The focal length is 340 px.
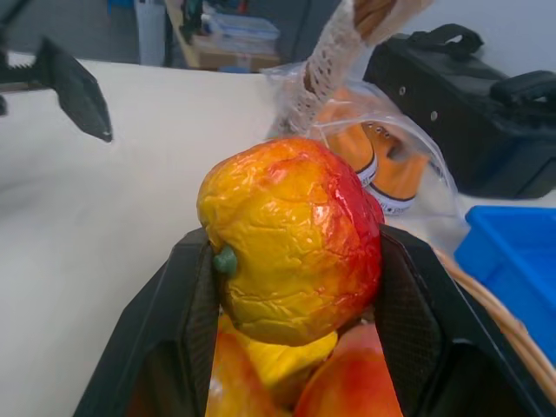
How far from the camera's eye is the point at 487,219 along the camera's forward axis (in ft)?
1.123

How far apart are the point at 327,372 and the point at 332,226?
10.4 centimetres

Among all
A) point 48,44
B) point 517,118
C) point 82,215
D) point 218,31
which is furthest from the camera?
point 218,31

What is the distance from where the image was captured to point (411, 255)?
0.074 m

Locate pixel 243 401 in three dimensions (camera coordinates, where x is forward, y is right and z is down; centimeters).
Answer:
(13.3, -1.2, 7.6)

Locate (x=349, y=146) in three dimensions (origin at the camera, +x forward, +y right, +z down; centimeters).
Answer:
(35.1, 7.6, -6.1)

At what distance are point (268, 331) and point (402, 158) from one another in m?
0.330

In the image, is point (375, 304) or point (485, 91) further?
point (485, 91)

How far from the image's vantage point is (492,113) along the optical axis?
443 millimetres

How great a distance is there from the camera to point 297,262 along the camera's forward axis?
7.4cm

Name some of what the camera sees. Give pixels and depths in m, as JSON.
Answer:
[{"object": "peach", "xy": [292, 240], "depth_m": 0.073}]

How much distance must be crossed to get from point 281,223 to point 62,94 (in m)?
0.161

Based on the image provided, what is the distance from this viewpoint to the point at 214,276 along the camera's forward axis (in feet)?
0.273

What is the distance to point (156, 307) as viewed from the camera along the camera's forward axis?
6.4 cm

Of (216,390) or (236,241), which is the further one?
(216,390)

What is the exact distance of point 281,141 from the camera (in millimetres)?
90

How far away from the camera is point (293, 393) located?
166 millimetres
